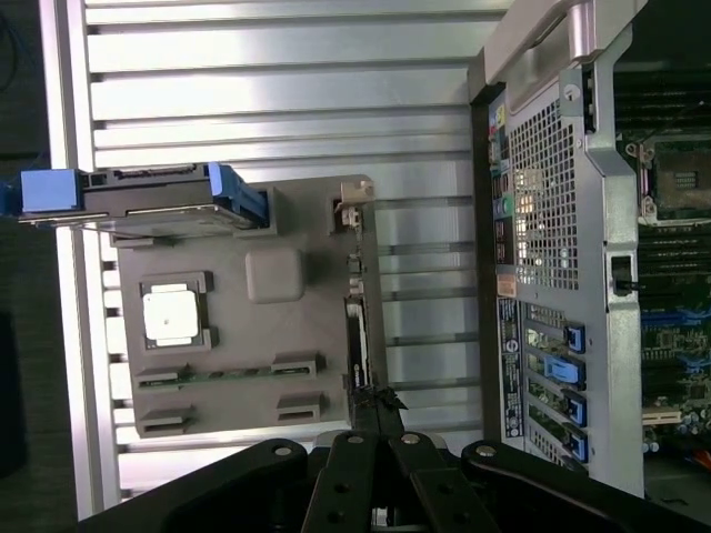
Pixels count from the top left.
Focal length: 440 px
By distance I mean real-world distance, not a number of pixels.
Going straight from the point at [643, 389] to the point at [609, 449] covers 191mm.
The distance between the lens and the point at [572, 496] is 81mm.
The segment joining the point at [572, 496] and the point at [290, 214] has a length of 317mm.
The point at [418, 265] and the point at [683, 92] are 263mm apart.
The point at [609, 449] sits 218mm from the camera.
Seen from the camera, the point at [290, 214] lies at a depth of 370mm.
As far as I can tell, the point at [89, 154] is 369mm from the camera.
